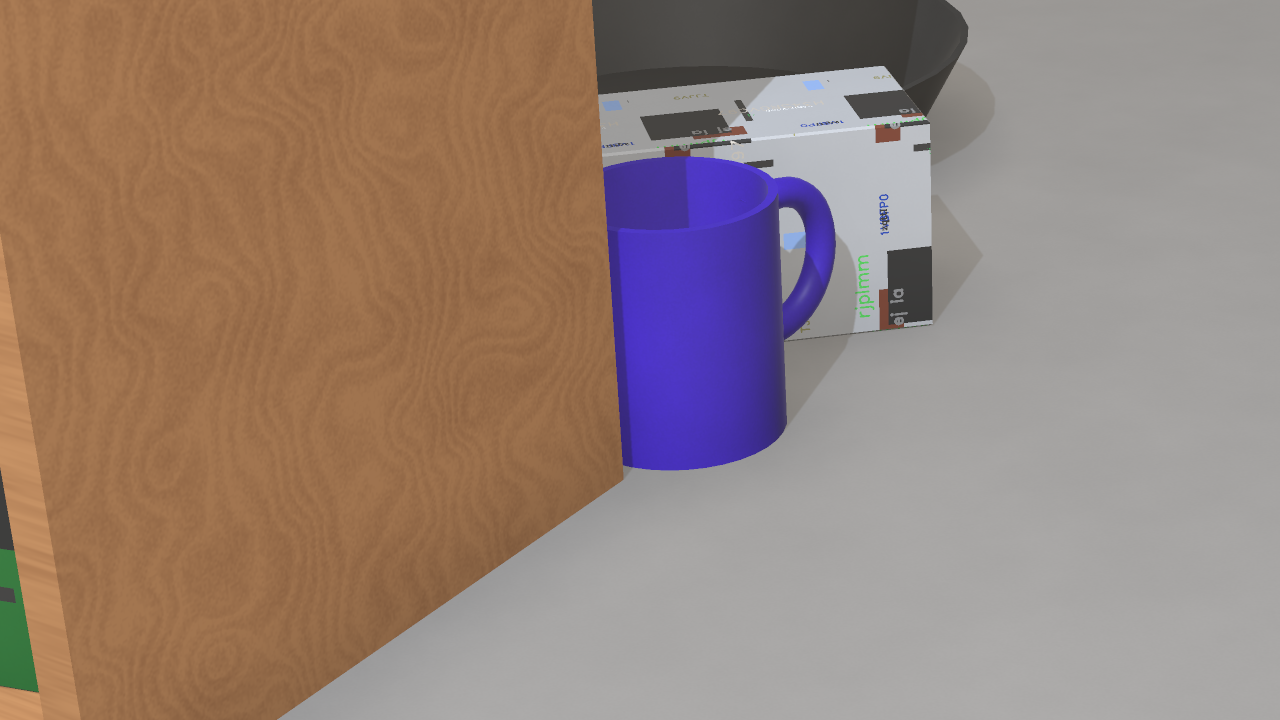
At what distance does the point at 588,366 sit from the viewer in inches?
30.76

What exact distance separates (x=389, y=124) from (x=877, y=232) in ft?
0.820

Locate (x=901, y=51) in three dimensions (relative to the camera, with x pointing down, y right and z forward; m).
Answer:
(-0.130, 0.110, 1.115)

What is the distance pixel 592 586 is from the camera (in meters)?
0.748

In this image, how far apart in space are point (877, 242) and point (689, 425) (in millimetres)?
120

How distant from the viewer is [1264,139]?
1056 millimetres

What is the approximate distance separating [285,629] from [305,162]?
123 mm

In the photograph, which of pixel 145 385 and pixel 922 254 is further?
pixel 922 254

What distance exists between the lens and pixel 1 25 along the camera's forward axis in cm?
56.9

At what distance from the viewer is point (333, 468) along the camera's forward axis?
69.1 centimetres

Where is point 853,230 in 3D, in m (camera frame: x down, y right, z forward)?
(-0.043, 0.072, 0.885)

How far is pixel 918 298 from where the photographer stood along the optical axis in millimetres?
899

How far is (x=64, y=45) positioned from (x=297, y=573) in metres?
0.166

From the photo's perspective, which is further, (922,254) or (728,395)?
(922,254)

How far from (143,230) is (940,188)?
47.3 centimetres

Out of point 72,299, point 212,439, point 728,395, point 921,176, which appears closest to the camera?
point 72,299

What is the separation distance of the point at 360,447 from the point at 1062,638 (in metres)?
0.194

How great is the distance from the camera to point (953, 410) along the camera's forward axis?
2.759ft

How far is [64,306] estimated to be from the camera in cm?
60.0

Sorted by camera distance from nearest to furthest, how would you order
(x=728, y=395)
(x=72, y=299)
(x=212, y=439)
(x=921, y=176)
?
(x=72, y=299), (x=212, y=439), (x=728, y=395), (x=921, y=176)

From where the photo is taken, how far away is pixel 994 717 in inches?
26.46

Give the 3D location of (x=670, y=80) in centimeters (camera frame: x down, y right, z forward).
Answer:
(-12.3, 1.3, 115.8)
